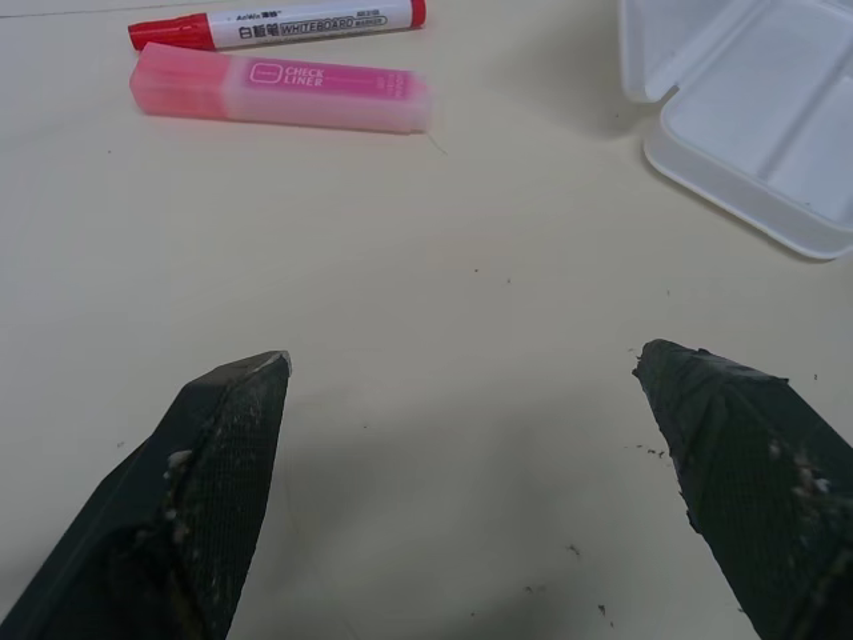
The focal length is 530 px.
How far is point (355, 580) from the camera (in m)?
0.116
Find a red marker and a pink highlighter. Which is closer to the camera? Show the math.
Red marker: at (223, 30), depth ≈ 20.6 cm
Pink highlighter: at (188, 83), depth ≈ 18.1 cm
Comparison: 18.1 < 20.6
Closer: pink highlighter
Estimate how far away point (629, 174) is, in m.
0.197
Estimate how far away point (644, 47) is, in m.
0.165
